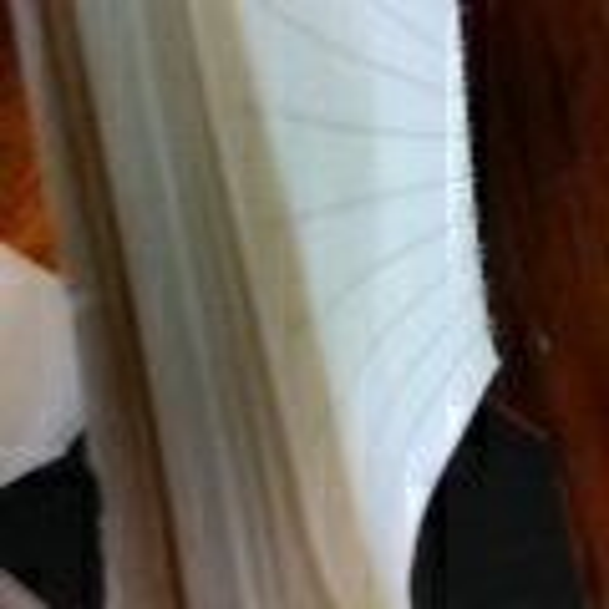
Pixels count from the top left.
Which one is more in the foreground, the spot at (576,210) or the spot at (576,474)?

spot at (576,210)

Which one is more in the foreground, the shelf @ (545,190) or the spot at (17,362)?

shelf @ (545,190)

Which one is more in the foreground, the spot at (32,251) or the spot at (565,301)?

spot at (565,301)

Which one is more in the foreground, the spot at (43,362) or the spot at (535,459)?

spot at (43,362)

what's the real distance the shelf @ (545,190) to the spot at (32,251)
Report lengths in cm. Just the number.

20.5

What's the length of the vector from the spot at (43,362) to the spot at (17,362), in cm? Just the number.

2.7

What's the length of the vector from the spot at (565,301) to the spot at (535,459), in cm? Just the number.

34.6

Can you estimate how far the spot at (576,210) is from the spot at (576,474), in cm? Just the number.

10.7

